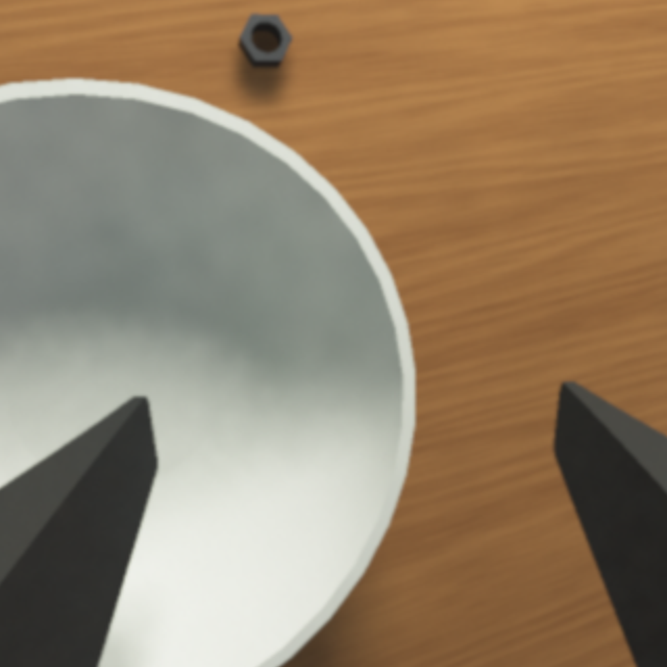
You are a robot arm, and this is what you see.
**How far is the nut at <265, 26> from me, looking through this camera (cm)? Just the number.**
17.4

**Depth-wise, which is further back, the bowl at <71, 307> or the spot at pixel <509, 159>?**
spot at pixel <509, 159>

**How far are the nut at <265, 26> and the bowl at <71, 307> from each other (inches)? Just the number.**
3.7

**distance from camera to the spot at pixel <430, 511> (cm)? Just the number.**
20.1

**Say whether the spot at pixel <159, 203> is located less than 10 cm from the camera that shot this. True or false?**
False

